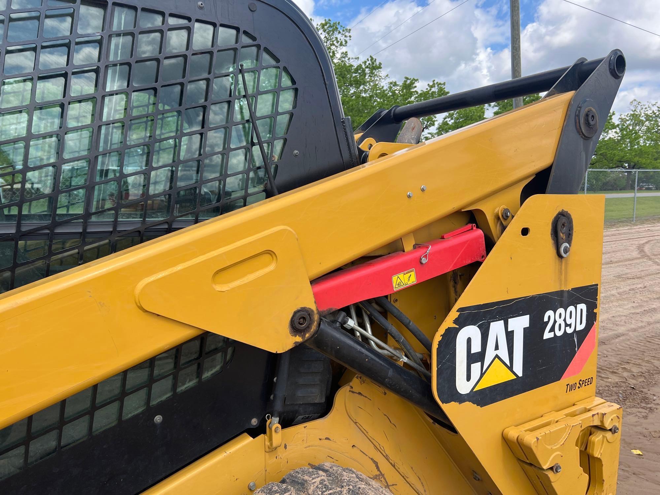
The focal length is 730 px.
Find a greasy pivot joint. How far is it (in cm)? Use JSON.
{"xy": [562, 233], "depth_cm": 185.2}
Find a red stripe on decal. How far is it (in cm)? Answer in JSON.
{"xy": [581, 354], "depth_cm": 195.4}
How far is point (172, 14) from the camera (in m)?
1.450
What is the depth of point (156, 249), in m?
1.362
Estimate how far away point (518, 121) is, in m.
1.783
